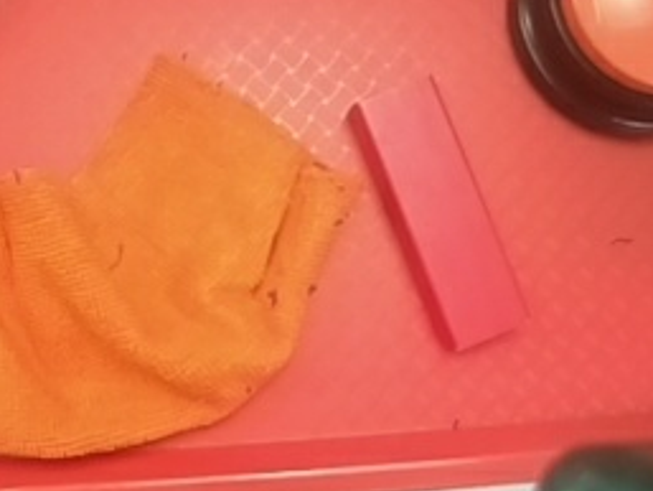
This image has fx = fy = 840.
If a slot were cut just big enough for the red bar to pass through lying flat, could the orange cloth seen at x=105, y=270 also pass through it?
no
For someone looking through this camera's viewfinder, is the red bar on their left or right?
right
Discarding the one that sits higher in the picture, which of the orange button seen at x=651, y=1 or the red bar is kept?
the red bar
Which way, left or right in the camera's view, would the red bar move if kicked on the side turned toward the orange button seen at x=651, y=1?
left
